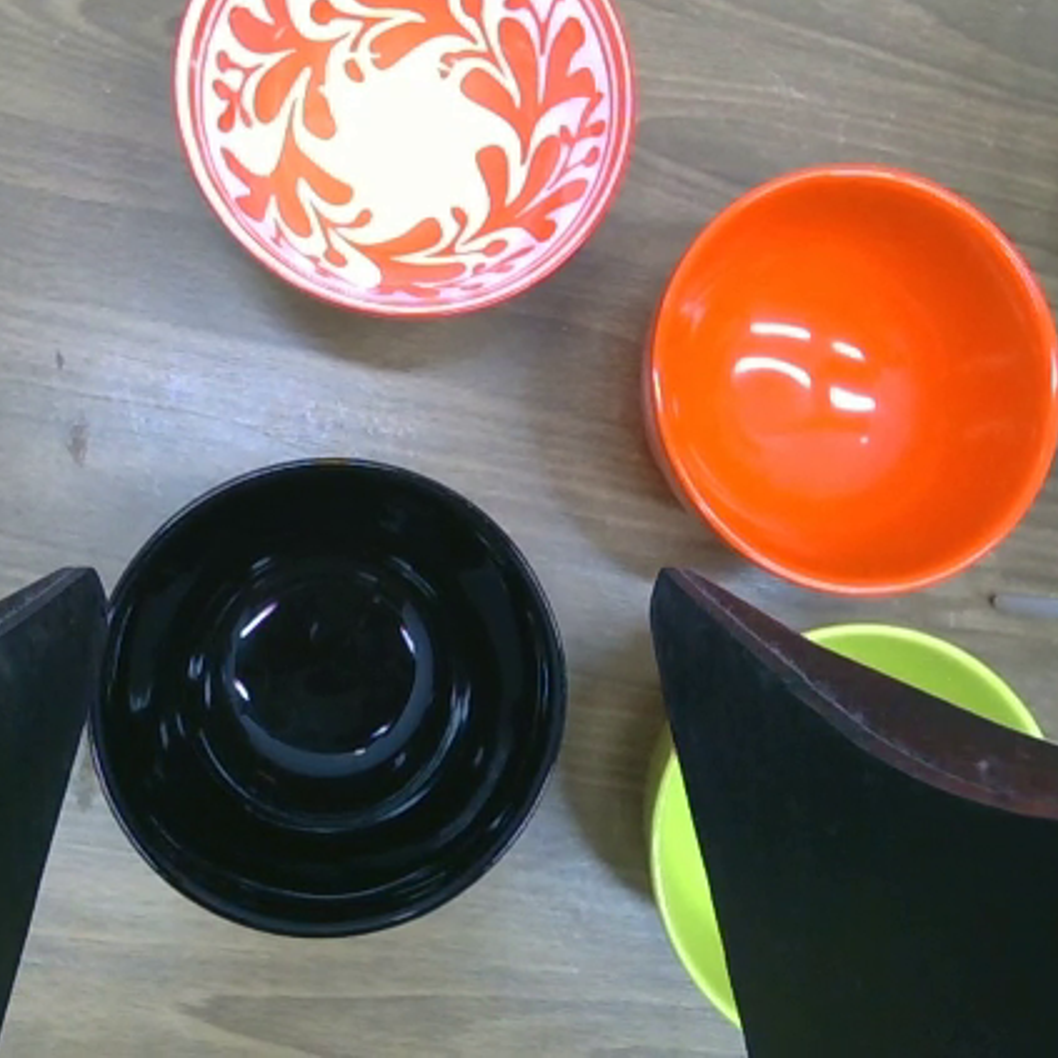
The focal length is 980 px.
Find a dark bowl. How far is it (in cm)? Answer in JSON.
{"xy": [328, 706], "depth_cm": 27.1}
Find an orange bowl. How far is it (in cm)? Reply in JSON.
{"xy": [851, 371], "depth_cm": 28.1}
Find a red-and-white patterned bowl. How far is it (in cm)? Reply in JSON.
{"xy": [406, 68], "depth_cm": 28.2}
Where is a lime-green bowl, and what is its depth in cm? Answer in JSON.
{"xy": [906, 656], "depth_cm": 26.0}
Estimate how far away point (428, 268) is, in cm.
27.2
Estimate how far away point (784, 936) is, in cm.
9.8
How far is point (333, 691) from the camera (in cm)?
27.2
